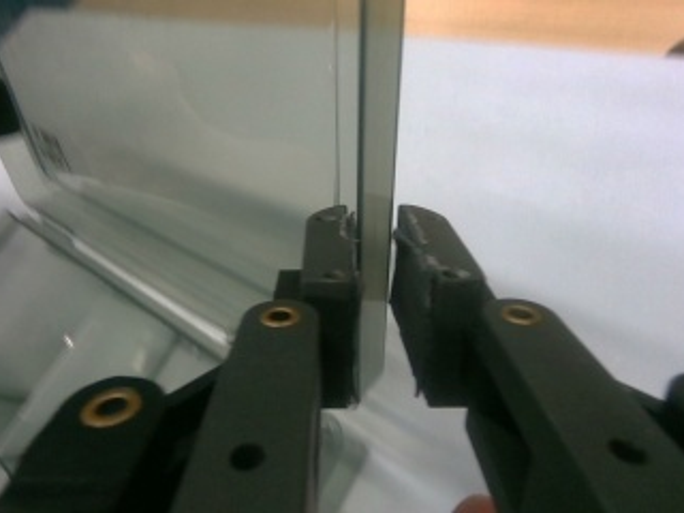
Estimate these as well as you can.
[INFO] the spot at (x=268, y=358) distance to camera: 6.3 centimetres
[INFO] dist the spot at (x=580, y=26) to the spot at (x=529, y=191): 11.3 centimetres
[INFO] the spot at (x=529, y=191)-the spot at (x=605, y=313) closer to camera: the spot at (x=605, y=313)
